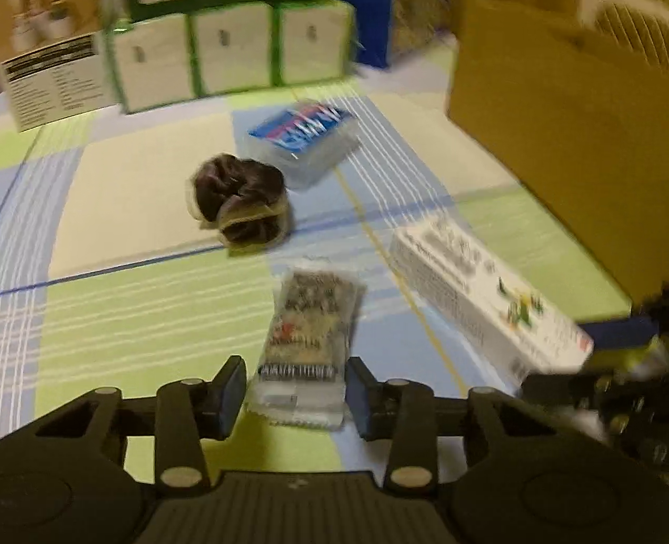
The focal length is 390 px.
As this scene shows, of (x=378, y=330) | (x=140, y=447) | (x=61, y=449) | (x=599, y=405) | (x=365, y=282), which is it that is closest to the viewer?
(x=61, y=449)

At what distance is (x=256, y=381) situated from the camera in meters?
0.16

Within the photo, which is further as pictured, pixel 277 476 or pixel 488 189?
pixel 488 189

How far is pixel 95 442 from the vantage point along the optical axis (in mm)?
63

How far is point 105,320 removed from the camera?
19.7cm

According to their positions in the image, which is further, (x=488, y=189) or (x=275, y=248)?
(x=488, y=189)

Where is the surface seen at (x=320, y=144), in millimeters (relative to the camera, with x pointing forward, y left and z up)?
(274, 9, 92)

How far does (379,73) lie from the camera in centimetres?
44.2

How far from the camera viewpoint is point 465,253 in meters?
0.22

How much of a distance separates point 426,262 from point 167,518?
18.7 centimetres

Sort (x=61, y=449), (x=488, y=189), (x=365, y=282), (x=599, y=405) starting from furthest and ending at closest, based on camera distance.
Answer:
(x=488, y=189) → (x=365, y=282) → (x=599, y=405) → (x=61, y=449)

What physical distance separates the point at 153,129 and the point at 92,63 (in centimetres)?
11.9

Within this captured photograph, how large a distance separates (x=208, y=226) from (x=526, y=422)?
22.5 centimetres

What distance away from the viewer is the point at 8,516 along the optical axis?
0.04 meters

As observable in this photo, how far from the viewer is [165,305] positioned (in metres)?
0.21

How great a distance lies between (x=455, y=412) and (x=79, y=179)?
1.073ft

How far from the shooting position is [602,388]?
0.13 m

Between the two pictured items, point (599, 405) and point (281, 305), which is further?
point (281, 305)

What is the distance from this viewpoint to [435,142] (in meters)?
0.34

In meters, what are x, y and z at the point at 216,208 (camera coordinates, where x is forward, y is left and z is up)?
(0.231, 0.072, 0.039)

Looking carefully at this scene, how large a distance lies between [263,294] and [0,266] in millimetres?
203

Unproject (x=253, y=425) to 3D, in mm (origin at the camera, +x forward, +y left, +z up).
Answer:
(169, 36, -71)

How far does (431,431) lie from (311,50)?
0.40 meters
